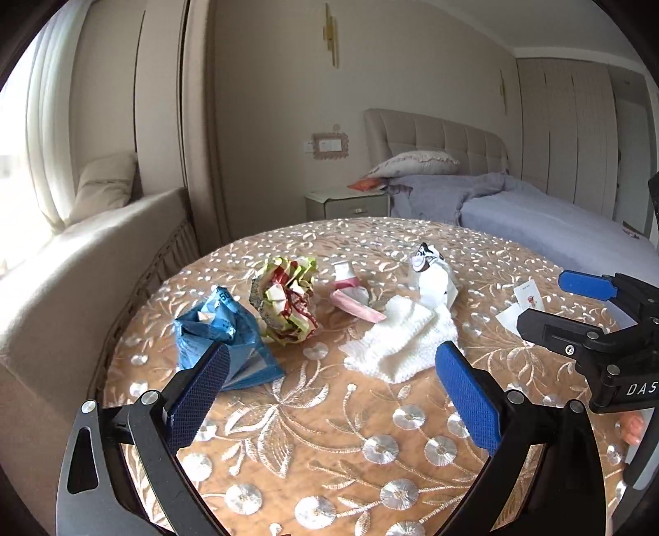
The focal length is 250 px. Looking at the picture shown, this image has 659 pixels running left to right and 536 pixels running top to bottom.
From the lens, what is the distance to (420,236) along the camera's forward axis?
0.530 meters

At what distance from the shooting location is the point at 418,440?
14.7 centimetres

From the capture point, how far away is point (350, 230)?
22.55 inches

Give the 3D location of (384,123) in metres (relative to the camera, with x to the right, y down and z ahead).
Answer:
(0.400, -1.133, 1.617)

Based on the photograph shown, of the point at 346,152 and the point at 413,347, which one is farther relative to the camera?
the point at 346,152

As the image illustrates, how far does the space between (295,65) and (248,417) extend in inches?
75.89

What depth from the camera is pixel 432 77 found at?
1639 mm

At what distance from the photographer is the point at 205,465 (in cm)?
12.7

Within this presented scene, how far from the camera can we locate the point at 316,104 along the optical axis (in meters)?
1.478

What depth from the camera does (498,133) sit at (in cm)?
215.8

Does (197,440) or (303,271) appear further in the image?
(303,271)

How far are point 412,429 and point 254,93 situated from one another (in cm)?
181.5

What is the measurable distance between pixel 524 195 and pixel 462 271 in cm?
175.9

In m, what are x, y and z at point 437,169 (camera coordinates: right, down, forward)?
(0.712, -0.712, 1.486)

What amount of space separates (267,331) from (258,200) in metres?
1.560

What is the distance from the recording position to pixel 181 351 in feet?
0.533

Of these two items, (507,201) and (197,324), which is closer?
(197,324)

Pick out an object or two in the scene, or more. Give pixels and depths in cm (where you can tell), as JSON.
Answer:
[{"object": "blue wrapper", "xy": [224, 334], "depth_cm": 16.8}, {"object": "bed", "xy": [555, 215]}, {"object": "white cloth", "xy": [395, 342], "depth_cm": 20.7}]
